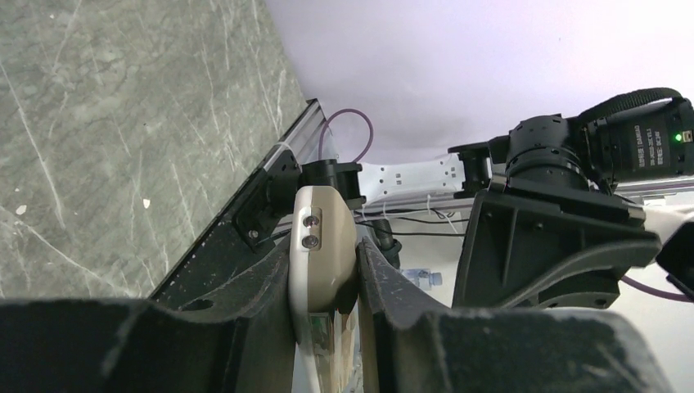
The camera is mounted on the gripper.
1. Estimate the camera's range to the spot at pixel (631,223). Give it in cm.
20.5
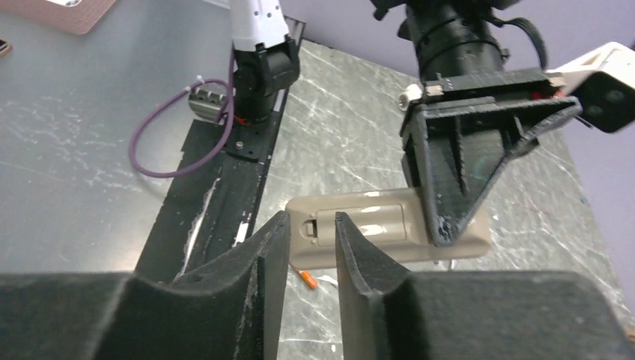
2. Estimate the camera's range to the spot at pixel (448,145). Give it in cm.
21.0
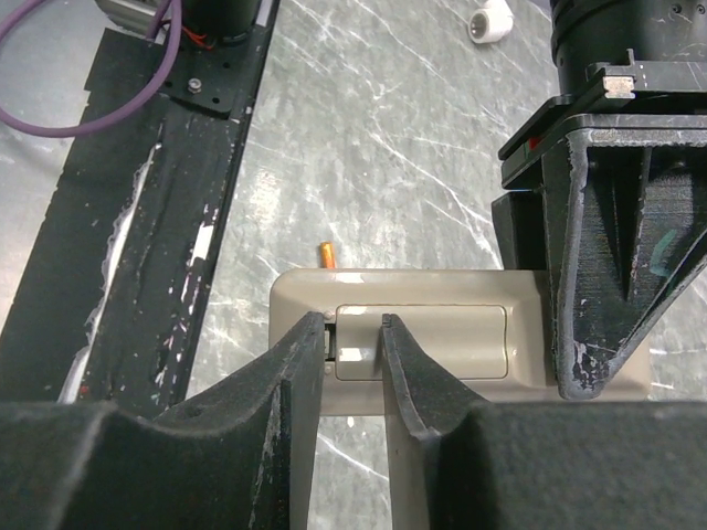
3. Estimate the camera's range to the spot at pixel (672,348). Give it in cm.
57.7
